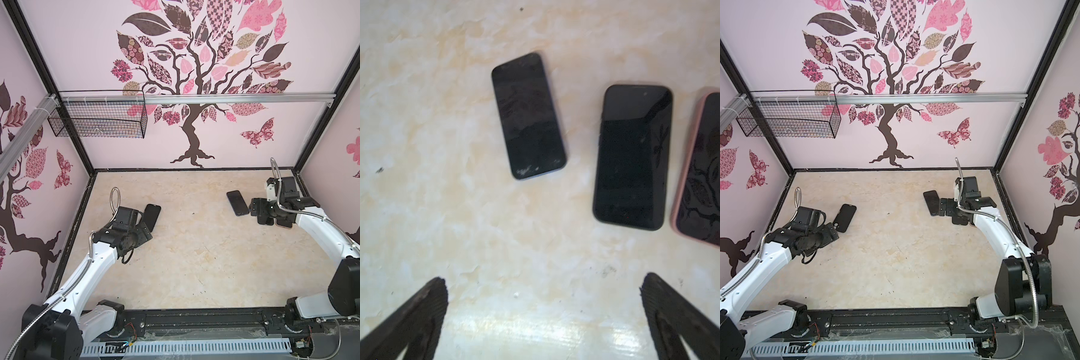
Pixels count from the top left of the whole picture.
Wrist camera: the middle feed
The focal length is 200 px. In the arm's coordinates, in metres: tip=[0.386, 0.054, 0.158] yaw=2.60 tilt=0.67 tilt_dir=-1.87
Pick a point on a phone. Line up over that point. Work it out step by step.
Phone: at (528, 114)
Where the gripper would land: (564, 241)
Error right in the image ≈ -0.041 m
Error up in the image ≈ 0.143 m
Image right, in the arm's axes = (cos(yaw), sin(yaw)) = (cos(2.60), sin(2.60)) = (-0.857, 0.516)
Image up, in the arm's axes = (-sin(yaw), cos(yaw)) = (-0.516, -0.857)
Move = error right · image right + error up · image up = -0.041 · (-0.857, 0.516) + 0.143 · (-0.516, -0.857) = (-0.039, -0.144) m
Target = tip + move = (0.386, 0.054) + (-0.039, -0.144) = (0.347, -0.090) m
Length of the move = √((-0.039)² + (-0.144)²) = 0.149 m
Lined up before moving (within 0.02 m)? 0.149 ≥ 0.02, so no
